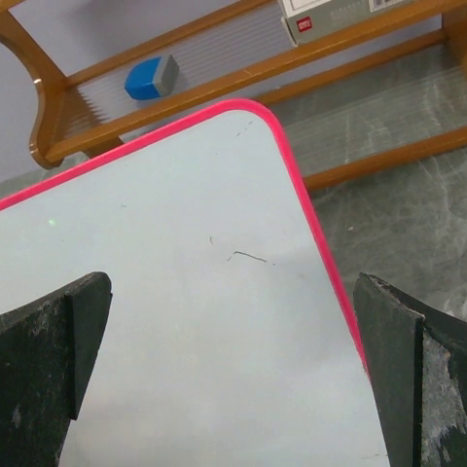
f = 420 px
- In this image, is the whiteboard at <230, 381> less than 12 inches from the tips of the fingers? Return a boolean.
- true
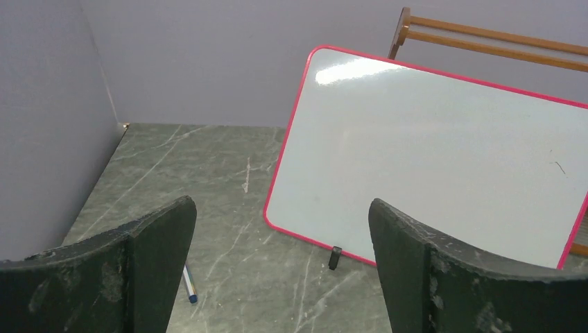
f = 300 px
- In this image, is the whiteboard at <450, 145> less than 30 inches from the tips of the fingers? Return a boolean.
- true
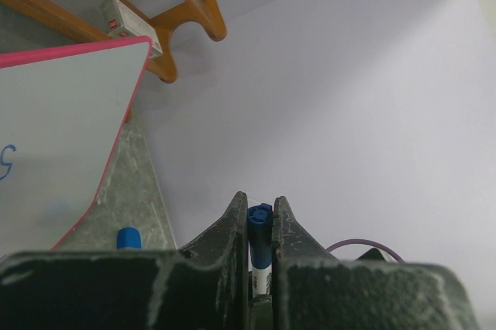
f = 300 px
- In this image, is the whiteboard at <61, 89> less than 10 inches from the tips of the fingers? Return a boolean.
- true
